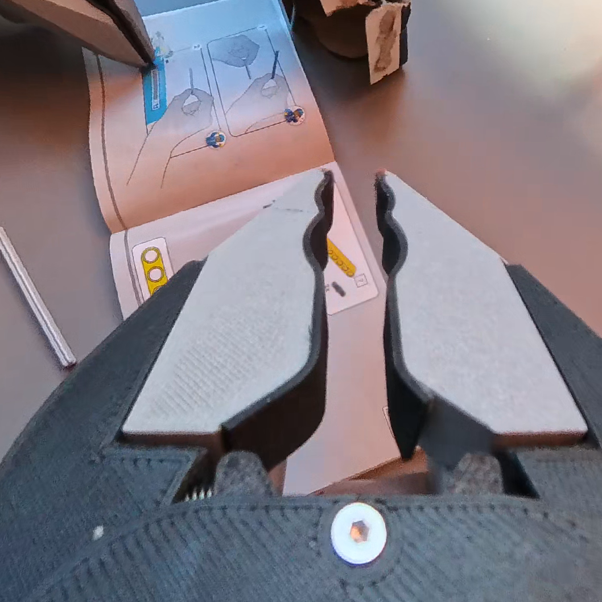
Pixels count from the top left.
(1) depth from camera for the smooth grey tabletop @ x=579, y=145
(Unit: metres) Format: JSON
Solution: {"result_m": 0.19}
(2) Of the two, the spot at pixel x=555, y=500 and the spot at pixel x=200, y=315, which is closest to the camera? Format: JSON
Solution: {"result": "spot at pixel x=555, y=500"}
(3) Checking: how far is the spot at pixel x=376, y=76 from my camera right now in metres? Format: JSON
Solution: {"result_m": 0.19}
